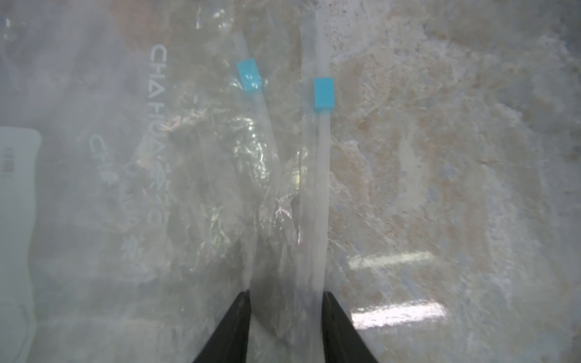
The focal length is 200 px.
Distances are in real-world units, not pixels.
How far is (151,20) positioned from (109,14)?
2.3cm

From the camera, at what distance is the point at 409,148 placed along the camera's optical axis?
99mm

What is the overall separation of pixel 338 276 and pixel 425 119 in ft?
0.275

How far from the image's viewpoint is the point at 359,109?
101 mm

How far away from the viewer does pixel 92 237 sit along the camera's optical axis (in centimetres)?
9.8

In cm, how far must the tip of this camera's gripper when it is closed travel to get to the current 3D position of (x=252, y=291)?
1.6

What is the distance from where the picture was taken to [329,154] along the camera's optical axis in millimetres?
100

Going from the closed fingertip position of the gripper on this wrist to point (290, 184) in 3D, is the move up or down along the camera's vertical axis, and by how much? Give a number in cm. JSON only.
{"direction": "up", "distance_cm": 5.1}

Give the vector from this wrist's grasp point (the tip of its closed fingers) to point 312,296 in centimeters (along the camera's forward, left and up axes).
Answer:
(0.0, -1.2, 0.2)

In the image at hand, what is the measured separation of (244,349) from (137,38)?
0.150 m

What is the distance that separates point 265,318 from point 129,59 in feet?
0.457

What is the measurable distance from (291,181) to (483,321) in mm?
107

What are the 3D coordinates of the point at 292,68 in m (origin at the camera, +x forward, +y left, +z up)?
(0.103, -0.003, 0.055)

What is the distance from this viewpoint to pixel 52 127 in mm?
102

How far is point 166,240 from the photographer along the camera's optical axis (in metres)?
0.098

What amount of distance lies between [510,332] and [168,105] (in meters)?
0.191

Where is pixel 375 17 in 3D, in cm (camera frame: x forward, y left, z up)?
(10.4, -4.6, 8.1)

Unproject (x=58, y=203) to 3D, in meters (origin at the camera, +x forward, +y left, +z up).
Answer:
(0.099, 0.112, -0.008)

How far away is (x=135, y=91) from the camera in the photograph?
0.338 feet

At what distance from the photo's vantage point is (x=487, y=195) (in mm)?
97

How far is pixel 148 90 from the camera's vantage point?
4.05 inches

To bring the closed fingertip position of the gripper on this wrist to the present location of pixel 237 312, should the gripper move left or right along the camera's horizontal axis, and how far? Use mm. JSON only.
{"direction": "left", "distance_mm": 19}
